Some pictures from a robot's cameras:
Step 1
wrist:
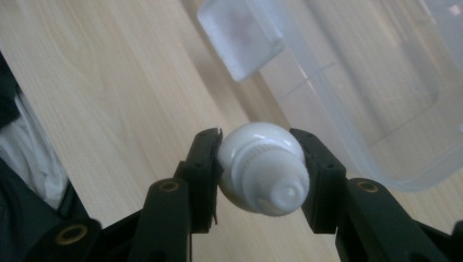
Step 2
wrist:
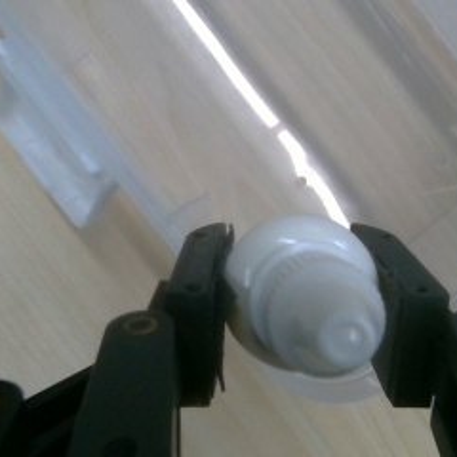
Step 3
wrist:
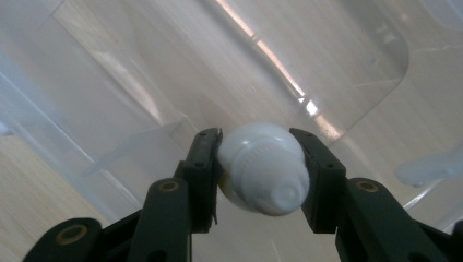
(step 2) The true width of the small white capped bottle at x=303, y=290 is 3 centimeters.
